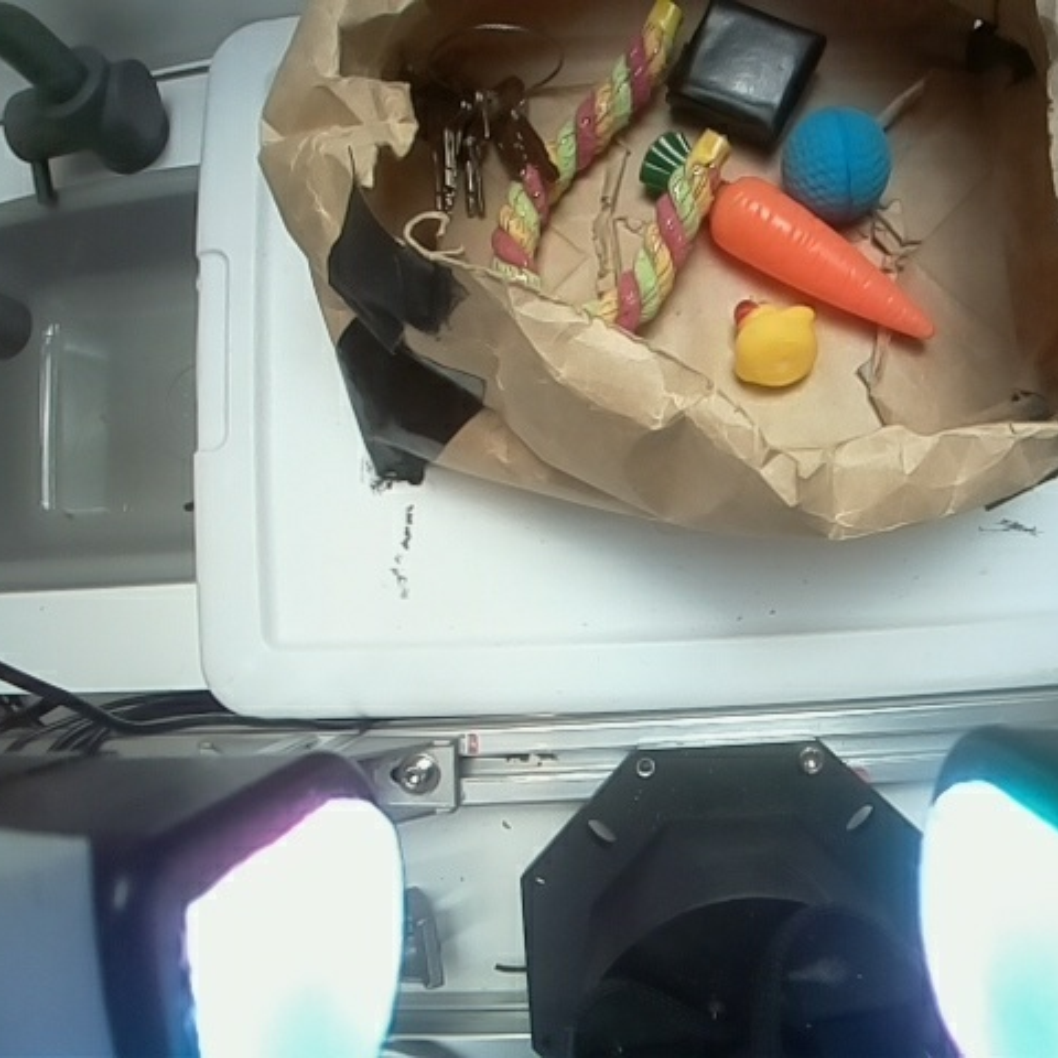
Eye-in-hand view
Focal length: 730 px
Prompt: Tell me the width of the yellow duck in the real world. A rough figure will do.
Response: I'd estimate 3 cm.

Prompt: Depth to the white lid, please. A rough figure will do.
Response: About 28 cm.

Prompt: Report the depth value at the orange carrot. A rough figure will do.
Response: Depth: 27 cm.

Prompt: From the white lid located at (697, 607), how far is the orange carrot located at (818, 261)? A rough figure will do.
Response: My estimate is 14 cm.

